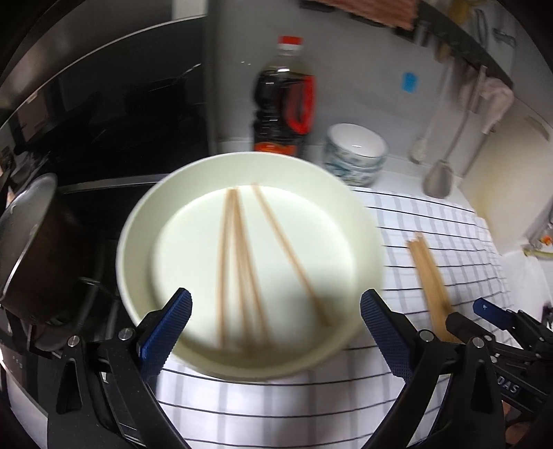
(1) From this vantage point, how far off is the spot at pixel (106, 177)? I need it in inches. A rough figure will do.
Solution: 14 inches
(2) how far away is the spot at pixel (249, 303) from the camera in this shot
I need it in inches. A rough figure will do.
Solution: 9 inches
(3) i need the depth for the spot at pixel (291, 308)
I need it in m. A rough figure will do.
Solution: 0.22 meters
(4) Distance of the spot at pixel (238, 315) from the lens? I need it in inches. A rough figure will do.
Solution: 8 inches
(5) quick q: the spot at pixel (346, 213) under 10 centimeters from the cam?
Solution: no
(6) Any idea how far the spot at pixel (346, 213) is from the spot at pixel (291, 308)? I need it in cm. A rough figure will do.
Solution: 14 centimeters
